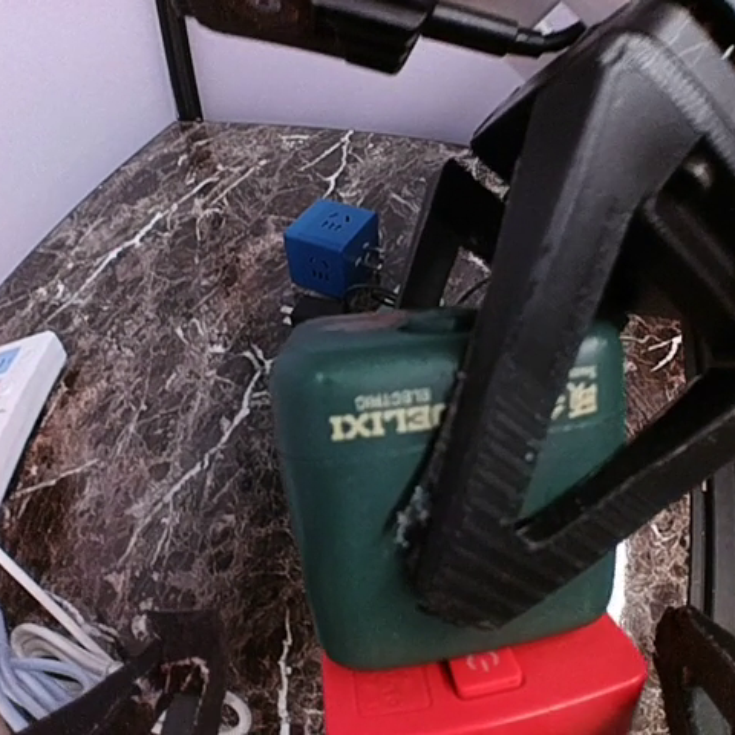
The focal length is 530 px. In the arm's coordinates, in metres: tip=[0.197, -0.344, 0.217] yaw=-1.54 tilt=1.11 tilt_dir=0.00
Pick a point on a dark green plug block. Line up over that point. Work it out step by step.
Dark green plug block: pixel (360, 507)
Going straight down, the gripper lands at: (448, 648)
Error right in the image ≈ -0.015 m
Error up in the image ≈ 0.014 m
Image right, in the arm's axes = (cos(yaw), sin(yaw)) = (cos(-1.54), sin(-1.54)) = (0.031, -1.000)
Image up, in the arm's axes = (-sin(yaw), cos(yaw)) = (1.000, 0.031)
Move = error right · image right + error up · image up = -0.015 · (0.031, -1.000) + 0.014 · (1.000, 0.031) = (0.014, 0.015) m
Target = tip + move = (0.197, -0.344) + (0.014, 0.015) = (0.211, -0.329) m
Length of the move = √(0.014² + 0.015²) = 0.021 m
Lined up before the move (within 0.02 m)? 0.021 ≥ 0.02, so no
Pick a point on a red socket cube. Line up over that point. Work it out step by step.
Red socket cube: pixel (481, 695)
Going straight down, the gripper lands at: (448, 648)
Error right in the image ≈ 0.005 m
Error up in the image ≈ -0.010 m
Image right, in the arm's axes = (cos(yaw), sin(yaw)) = (cos(-1.54), sin(-1.54)) = (0.031, -1.000)
Image up, in the arm's axes = (-sin(yaw), cos(yaw)) = (1.000, 0.031)
Move = error right · image right + error up · image up = 0.005 · (0.031, -1.000) + (-0.010) · (1.000, 0.031) = (-0.010, -0.005) m
Target = tip + move = (0.197, -0.344) + (-0.010, -0.005) = (0.187, -0.349) m
Length of the move = √((-0.010)² + (-0.005)²) = 0.011 m
Lined up before the move (within 0.02 m)? 0.011 < 0.02, so yes
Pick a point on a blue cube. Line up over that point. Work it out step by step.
Blue cube: pixel (333, 247)
Going straight down, the gripper lands at: (448, 648)
Error right in the image ≈ -0.073 m
Error up in the image ≈ 0.311 m
Image right, in the arm's axes = (cos(yaw), sin(yaw)) = (cos(-1.54), sin(-1.54)) = (0.031, -1.000)
Image up, in the arm's axes = (-sin(yaw), cos(yaw)) = (1.000, 0.031)
Move = error right · image right + error up · image up = -0.073 · (0.031, -1.000) + 0.311 · (1.000, 0.031) = (0.309, 0.083) m
Target = tip + move = (0.197, -0.344) + (0.309, 0.083) = (0.506, -0.261) m
Length of the move = √(0.309² + 0.083²) = 0.320 m
Lined up before the move (within 0.02 m)? 0.320 ≥ 0.02, so no
